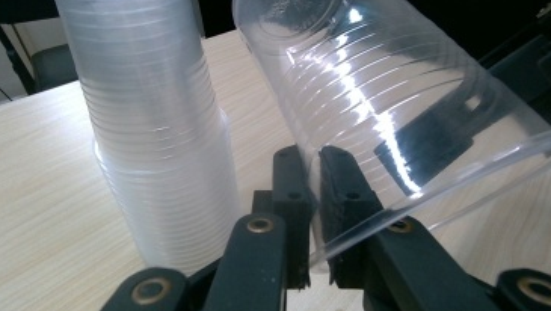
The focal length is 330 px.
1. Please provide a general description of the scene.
A black robotic gripper is positioned at the wall of a tilted, clear plastic cup. To the left, a stack of translucent plastic cups stands upside down on a light wood-grain table. Dark objects are partly visible in the background.
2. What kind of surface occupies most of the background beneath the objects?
A light wood-grain tabletop.
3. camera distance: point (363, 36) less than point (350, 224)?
no
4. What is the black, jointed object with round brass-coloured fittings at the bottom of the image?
It is a robotic gripper with two fingers.
